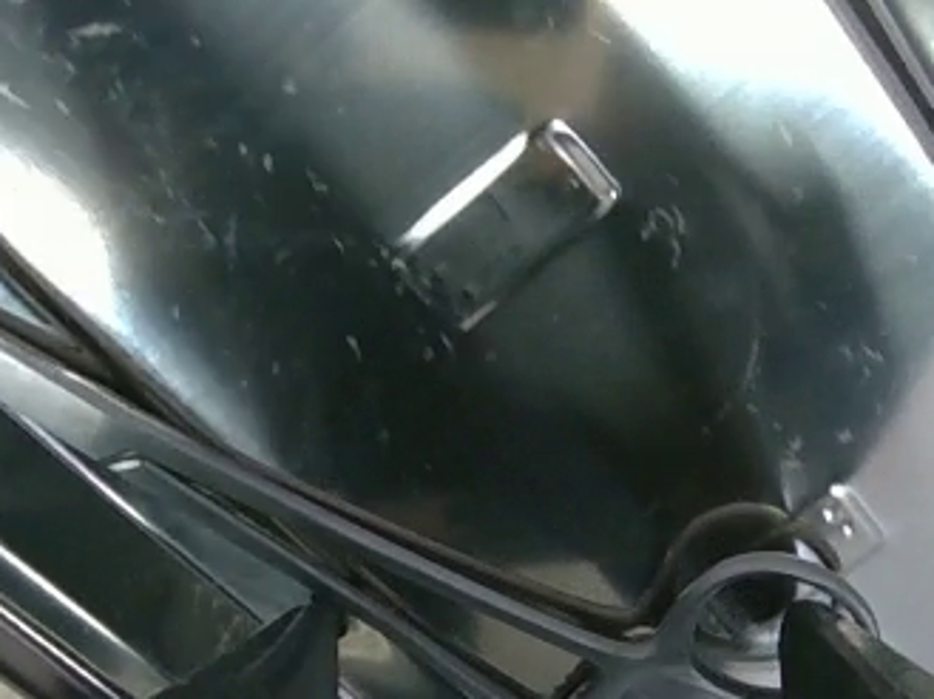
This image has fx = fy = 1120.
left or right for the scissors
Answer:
Left.
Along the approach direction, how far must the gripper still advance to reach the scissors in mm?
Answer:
7 mm.
